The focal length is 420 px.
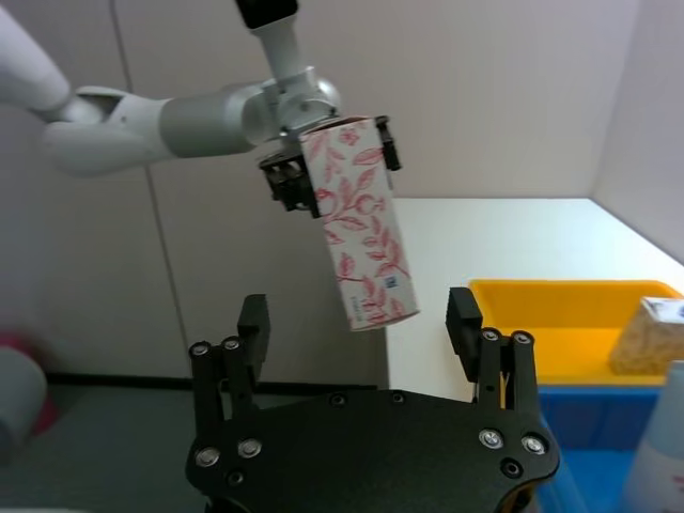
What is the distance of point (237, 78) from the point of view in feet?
3.03

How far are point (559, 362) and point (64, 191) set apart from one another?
3.808 feet

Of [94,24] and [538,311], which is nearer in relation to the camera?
[538,311]

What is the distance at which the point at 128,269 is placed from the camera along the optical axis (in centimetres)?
115.6

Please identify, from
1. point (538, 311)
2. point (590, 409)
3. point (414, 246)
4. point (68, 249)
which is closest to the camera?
point (590, 409)

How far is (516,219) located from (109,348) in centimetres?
123.2

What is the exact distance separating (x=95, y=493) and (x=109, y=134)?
0.97 metres

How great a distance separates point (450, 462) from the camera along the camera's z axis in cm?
10.1

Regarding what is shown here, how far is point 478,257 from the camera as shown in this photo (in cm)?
72.9

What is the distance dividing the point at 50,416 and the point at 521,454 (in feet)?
5.20

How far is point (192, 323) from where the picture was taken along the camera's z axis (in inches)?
48.29

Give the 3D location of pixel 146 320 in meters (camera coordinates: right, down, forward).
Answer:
(-0.583, 0.195, 1.235)

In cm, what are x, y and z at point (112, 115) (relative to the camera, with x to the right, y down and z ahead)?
(-29.4, -17.5, 52.8)

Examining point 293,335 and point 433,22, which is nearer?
point 433,22

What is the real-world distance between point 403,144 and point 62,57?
2.610 feet

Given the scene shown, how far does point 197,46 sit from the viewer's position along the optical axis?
35.50 inches

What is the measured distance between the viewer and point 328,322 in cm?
118.0

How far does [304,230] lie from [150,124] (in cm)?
56.7

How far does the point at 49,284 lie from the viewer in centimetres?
120.6

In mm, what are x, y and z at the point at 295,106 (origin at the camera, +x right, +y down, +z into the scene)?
(-48, -145, 411)

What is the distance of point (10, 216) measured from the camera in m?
1.11

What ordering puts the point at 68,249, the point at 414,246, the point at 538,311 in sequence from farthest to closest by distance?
1. the point at 68,249
2. the point at 414,246
3. the point at 538,311

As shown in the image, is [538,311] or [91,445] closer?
[538,311]
